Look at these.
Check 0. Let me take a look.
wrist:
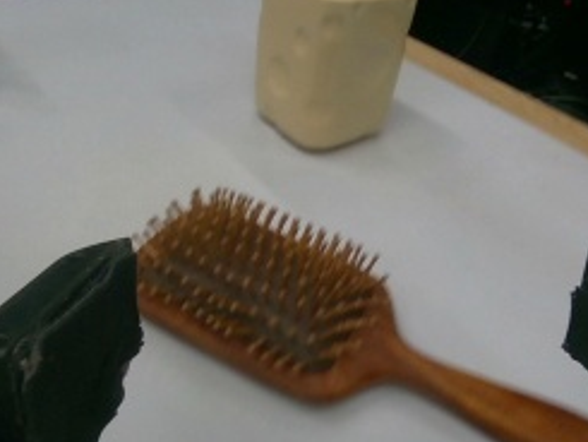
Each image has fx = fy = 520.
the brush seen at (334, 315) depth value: 23.4 centimetres
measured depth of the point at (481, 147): 41.1 centimetres
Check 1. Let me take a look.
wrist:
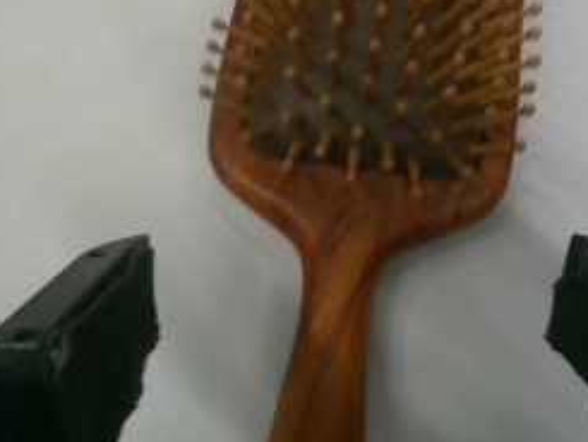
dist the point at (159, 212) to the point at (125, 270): 6.8 centimetres
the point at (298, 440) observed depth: 12.0 centimetres
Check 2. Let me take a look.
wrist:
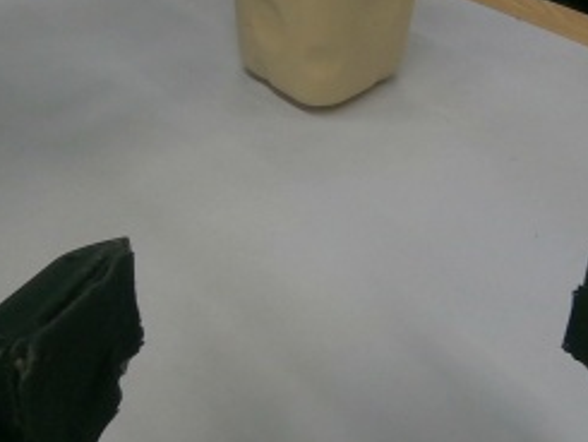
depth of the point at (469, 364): 19.8 centimetres
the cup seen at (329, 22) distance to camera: 26.3 centimetres
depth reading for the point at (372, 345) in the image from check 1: 13.9 centimetres
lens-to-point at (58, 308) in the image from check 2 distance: 6.9 centimetres
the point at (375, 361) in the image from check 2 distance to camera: 19.8 centimetres
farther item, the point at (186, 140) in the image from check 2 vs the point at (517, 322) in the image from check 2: the point at (186, 140) in the image from check 2
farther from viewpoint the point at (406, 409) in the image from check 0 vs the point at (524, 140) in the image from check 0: the point at (524, 140) in the image from check 0
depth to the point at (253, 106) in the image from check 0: 42.1 centimetres
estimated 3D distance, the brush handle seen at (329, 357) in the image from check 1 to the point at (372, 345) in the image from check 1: 1.7 centimetres
